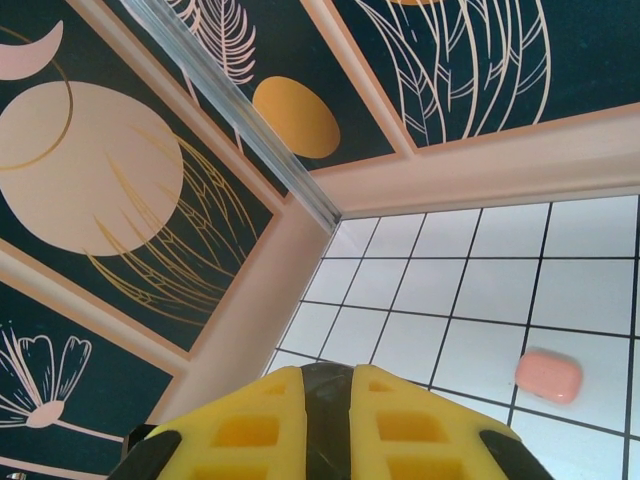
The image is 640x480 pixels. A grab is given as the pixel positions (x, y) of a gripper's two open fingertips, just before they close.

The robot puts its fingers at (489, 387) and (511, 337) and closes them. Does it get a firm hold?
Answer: No

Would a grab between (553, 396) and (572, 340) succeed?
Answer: No

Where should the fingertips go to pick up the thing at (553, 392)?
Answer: [[537, 407], [559, 352]]

